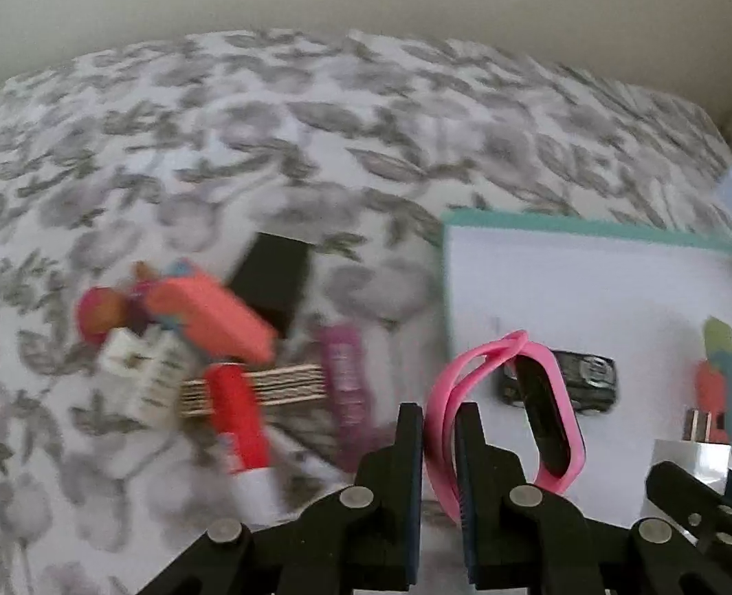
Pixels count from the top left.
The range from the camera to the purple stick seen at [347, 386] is 21.9 cm.
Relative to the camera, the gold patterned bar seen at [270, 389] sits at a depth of 21.4 cm.
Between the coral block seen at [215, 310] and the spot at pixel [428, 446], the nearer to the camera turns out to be the spot at pixel [428, 446].
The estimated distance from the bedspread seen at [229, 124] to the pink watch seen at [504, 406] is 29.9 cm.
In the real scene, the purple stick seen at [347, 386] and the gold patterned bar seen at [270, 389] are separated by 4.1 cm, point to point.
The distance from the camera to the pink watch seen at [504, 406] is 22.0 cm.
